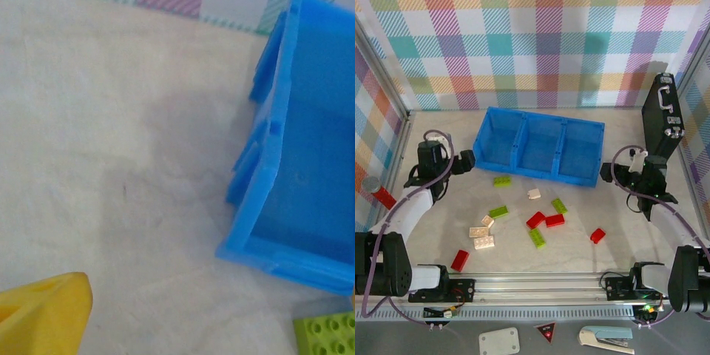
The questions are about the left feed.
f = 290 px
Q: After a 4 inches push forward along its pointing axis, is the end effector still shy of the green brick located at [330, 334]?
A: no
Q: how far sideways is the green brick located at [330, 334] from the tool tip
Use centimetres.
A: 8.6 centimetres to the right
